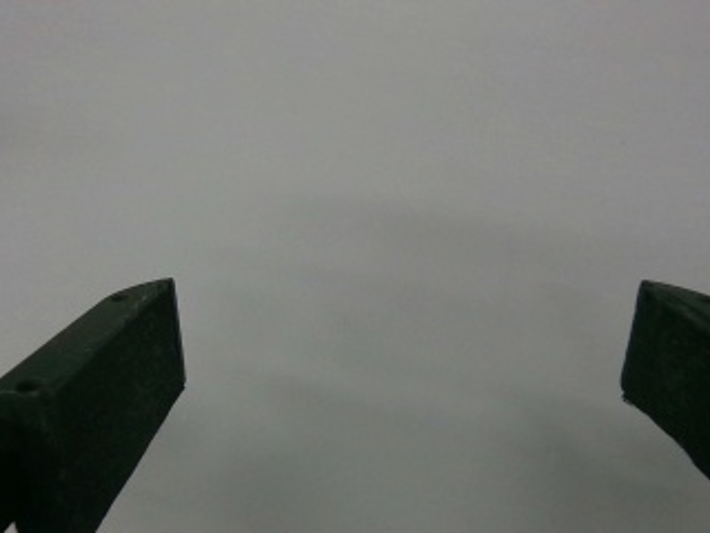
Input: How far into the scene is the spot at 209,329, counting from the camera (mm)? Tell me briefly.
Output: The camera is 128 millimetres from the spot at 209,329.
Input: Looking at this photo, is the spot at 506,260 farther from the camera than the spot at 675,391? True or false?
Output: true
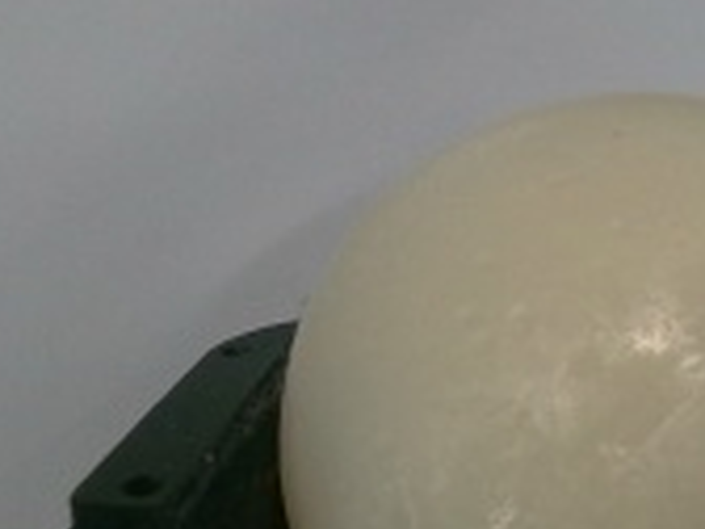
Input: How far into the scene is the spot at 111,476, counting from the camera (mm)? Tell me briefly.
Output: The camera is 72 millimetres from the spot at 111,476.
Input: Looking at this photo, is the spot at 702,149 farther from the camera than the spot at 52,77? True or false?
Output: false
